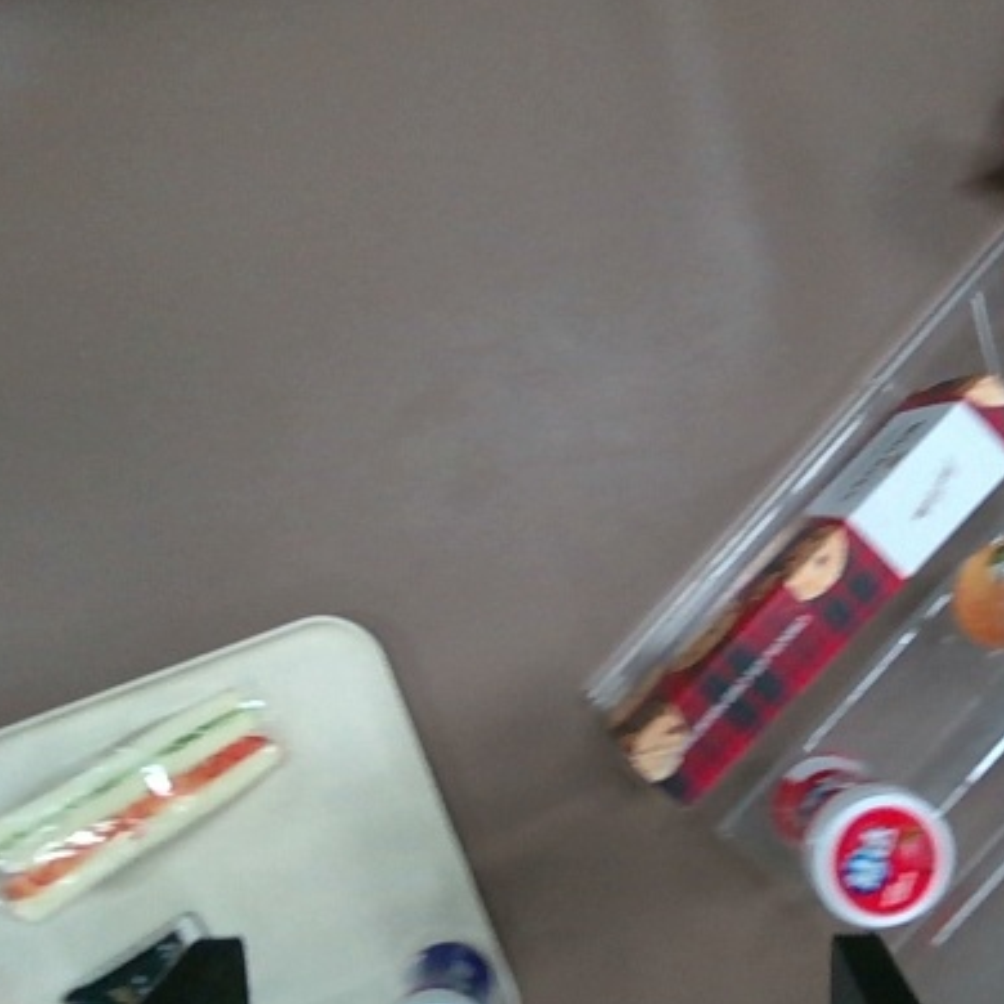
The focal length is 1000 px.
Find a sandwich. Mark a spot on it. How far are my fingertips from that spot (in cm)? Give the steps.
Where the fingertips would meet: pixel (548, 944), depth ≈ 15.5 cm
Sandwich: pixel (127, 809), depth ≈ 47.7 cm
Forward = object depth - fingertip depth = 47.7 - 15.5 = 32.2 cm
Right of the fingertips ≈ -22.4 cm
Down from the fingertips ≈ 4.6 cm
Total distance = √(forward² + right² + down²) = √(32.2² + (-22.4)² + 4.6²) = 39.5 cm
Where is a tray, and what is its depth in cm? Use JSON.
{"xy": [330, 861], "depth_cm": 54.7}
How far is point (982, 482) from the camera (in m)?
0.445
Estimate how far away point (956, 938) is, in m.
0.576
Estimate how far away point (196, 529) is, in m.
0.533
